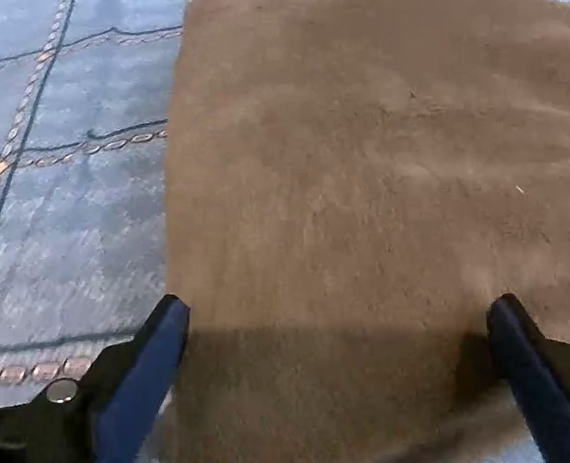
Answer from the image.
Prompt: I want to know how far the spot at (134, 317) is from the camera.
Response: About 17.0 centimetres.

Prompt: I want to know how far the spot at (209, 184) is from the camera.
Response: About 13.0 centimetres.

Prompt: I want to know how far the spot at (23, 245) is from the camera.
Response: About 18.6 centimetres.

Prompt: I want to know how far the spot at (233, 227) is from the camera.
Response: About 12.1 centimetres.

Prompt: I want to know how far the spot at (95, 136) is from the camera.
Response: About 23.5 centimetres.

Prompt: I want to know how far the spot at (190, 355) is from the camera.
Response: About 11.0 centimetres.

